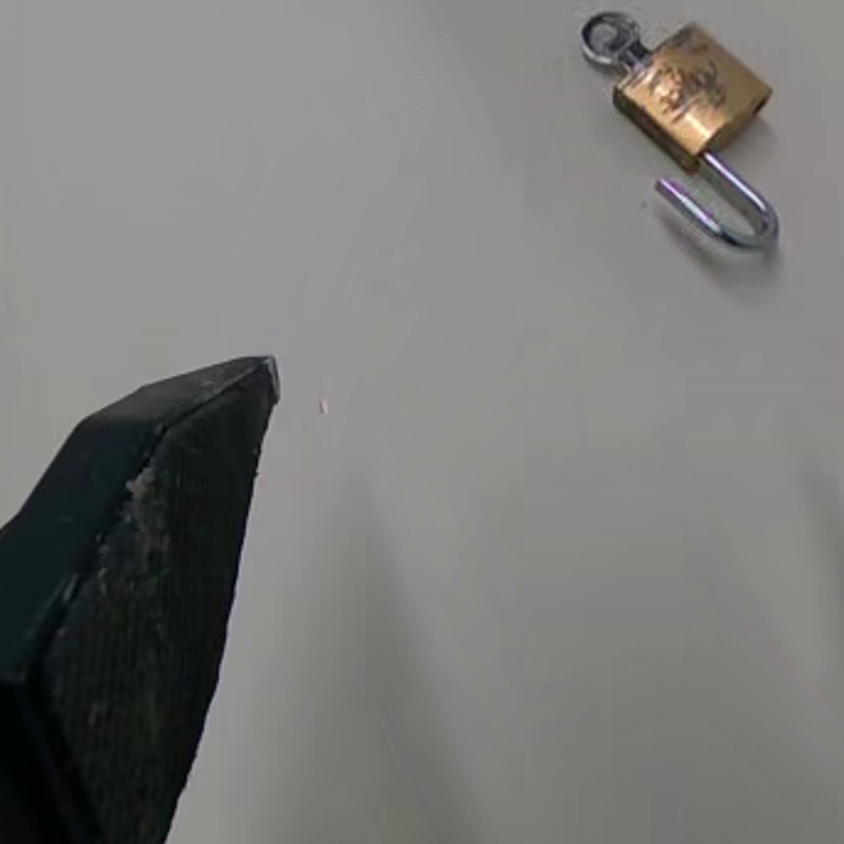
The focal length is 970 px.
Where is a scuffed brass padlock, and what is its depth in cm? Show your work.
Location: (685, 87)
Edges: (658, 145), (767, 86)
Apparent size = √((767 - 658)² + (145 - 86)²) = 124 px
Physical size ≈ 2.6 cm
Distance from the camera = focal length × physical size / apparent size = 970 × 2.6 / 124 = 20.3 cm
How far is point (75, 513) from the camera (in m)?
0.07
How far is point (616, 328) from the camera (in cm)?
18.1
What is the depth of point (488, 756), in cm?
14.5
